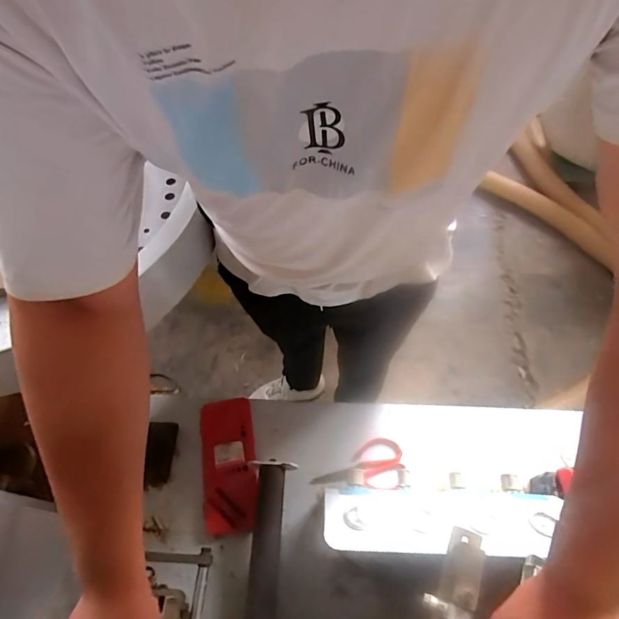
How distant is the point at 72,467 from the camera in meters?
0.350

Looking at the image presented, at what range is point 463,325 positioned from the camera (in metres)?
1.615

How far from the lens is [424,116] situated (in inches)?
9.76

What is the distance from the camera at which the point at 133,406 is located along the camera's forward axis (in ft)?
1.265

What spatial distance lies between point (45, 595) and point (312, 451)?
0.450 metres

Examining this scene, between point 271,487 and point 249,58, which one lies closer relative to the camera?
point 249,58

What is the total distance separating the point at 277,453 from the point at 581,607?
556mm

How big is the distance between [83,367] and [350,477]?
0.551 metres

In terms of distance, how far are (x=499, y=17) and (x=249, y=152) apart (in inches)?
6.05

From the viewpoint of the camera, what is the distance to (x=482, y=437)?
834 millimetres

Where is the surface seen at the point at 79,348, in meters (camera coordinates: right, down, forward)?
(-0.190, 0.032, 0.354)

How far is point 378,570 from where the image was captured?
73.5cm

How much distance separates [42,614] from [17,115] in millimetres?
594

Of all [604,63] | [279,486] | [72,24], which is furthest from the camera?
[279,486]

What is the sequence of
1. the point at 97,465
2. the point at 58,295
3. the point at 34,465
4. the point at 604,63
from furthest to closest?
the point at 34,465, the point at 97,465, the point at 58,295, the point at 604,63

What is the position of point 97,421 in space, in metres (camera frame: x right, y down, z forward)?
(-0.180, 0.095, 0.363)

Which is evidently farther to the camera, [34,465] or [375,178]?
[34,465]

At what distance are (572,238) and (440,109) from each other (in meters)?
1.940

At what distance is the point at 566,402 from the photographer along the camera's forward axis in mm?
1436

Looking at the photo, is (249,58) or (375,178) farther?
(375,178)

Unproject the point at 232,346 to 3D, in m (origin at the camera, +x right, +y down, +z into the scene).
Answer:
(-0.290, 0.140, 1.606)

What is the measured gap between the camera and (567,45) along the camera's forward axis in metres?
0.217

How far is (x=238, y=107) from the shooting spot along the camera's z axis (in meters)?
0.250
